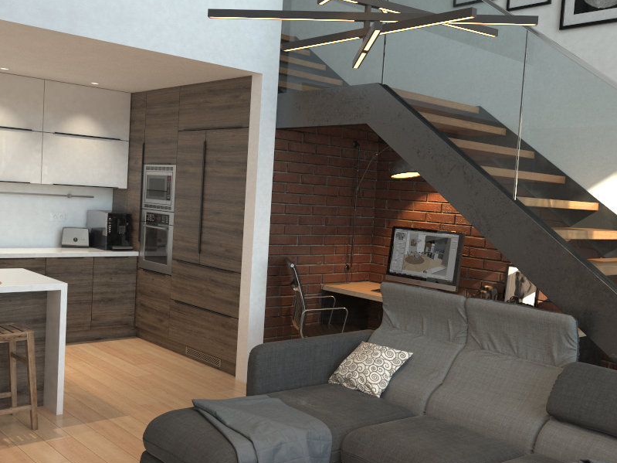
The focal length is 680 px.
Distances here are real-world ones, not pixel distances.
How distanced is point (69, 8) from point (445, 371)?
3.12 m

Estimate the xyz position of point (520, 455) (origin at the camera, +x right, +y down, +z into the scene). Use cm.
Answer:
(98, 104, 317)

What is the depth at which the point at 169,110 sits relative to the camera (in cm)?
623

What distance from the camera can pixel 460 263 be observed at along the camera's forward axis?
210 inches

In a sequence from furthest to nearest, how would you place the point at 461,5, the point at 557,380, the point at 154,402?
the point at 154,402, the point at 461,5, the point at 557,380

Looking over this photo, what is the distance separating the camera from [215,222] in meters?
5.68

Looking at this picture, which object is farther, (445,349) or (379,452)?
(445,349)

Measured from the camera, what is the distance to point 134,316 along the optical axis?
669 centimetres

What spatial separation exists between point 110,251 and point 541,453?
4529 mm

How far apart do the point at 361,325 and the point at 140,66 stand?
115 inches

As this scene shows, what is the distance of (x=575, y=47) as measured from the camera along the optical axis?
4830 millimetres

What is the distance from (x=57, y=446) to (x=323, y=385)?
155 cm

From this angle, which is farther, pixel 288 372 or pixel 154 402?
pixel 154 402

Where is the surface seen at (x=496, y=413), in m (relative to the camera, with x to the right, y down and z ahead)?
(0.94, 0.91, 3.43)

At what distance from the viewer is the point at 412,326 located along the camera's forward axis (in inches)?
165

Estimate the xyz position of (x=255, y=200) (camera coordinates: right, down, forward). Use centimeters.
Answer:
(-41, -24, 529)

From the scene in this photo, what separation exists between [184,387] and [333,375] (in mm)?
1544

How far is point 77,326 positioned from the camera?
248 inches

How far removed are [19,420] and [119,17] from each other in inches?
103

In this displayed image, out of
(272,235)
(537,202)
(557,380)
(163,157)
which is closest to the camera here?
(557,380)

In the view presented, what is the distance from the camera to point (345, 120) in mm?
4795

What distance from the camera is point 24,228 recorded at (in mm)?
6473

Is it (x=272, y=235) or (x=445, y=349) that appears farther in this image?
(x=272, y=235)
